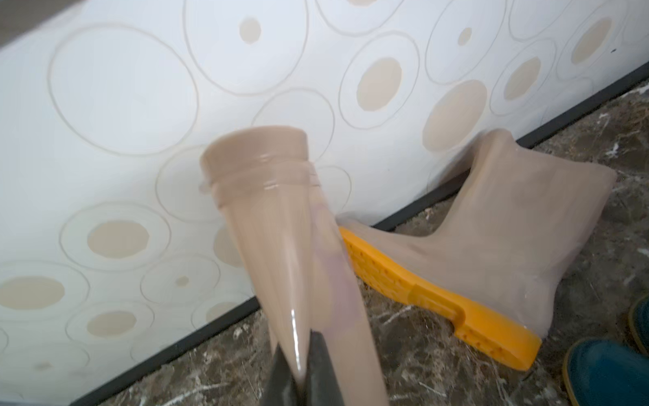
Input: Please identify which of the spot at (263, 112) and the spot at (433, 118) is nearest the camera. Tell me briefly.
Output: The spot at (263, 112) is in front.
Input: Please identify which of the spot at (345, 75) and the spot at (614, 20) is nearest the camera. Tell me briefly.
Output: The spot at (345, 75) is in front.
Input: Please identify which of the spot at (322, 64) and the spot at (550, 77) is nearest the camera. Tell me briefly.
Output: The spot at (322, 64) is in front.
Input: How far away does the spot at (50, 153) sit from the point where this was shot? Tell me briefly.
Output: Close to 20.5 cm.
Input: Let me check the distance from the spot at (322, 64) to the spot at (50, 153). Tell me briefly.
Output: My estimate is 25.1 cm.
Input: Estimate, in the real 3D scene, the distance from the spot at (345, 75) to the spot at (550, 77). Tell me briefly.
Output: It's about 35.8 cm.
